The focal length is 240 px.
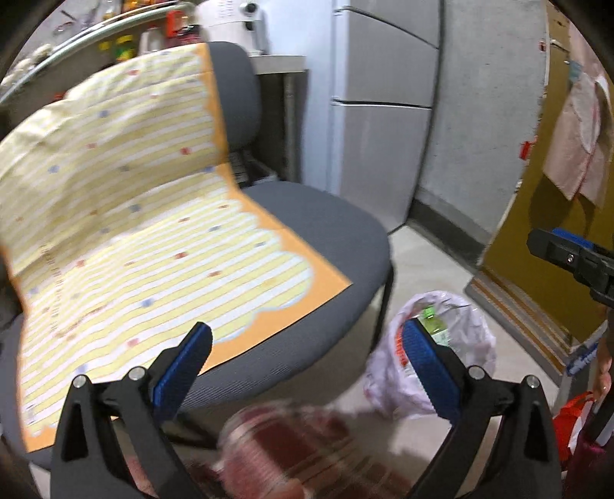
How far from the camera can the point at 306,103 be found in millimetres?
595

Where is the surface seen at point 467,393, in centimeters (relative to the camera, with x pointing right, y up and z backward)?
(5.6, -4.6, -5.8)

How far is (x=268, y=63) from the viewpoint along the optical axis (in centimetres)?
43.4

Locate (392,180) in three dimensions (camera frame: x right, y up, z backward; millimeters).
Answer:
(326, 300, -823)

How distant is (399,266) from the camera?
94.7cm

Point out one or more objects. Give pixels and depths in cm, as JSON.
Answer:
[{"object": "grey office chair", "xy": [326, 238], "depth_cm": 34.0}, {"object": "yellow striped cloth", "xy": [134, 230], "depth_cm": 37.4}, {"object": "pale pink trash bag", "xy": [460, 338], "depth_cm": 48.4}]

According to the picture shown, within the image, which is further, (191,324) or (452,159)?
(452,159)

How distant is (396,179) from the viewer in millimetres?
836

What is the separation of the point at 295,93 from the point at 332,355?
0.826 metres

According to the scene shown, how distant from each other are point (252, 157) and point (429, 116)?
73.5 cm

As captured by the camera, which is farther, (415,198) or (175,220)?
(415,198)

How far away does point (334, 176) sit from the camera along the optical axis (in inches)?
26.12

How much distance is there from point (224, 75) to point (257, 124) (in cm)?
14.1

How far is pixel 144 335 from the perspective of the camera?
21.7 centimetres

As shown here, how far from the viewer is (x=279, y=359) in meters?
0.219

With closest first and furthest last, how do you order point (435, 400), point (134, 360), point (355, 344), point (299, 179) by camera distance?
1. point (435, 400)
2. point (134, 360)
3. point (355, 344)
4. point (299, 179)

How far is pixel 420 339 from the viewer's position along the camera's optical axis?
3.63 inches

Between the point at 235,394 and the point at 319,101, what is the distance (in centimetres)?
68.1
